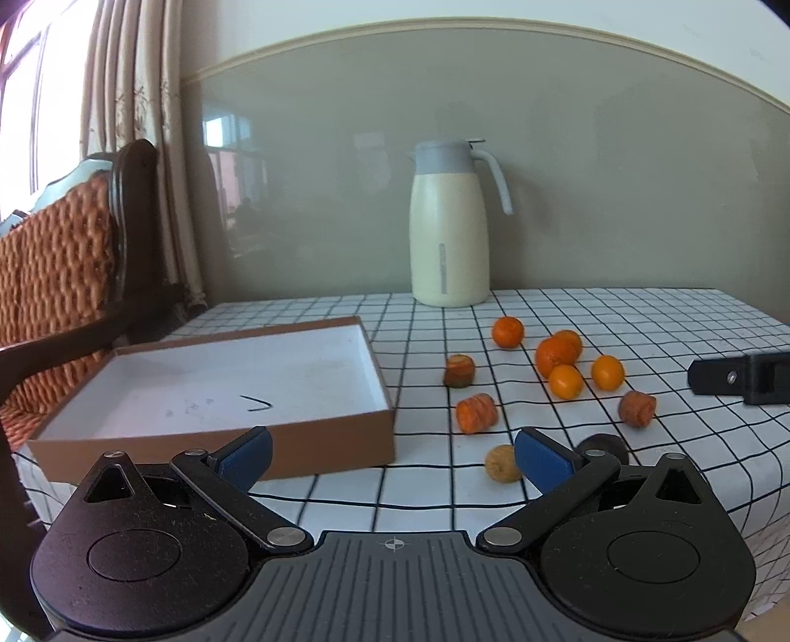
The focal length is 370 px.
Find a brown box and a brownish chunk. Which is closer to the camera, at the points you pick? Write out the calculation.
Brown box: pixel (306, 445), depth ≈ 23.5 cm
Brownish chunk: pixel (459, 371), depth ≈ 34.7 cm
Compare the depths: 23.5 < 34.7
Closer to the camera: brown box
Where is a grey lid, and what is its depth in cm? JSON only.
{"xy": [444, 158], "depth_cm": 51.5}
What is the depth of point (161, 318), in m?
0.656
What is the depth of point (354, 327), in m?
0.419
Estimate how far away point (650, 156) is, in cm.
56.2
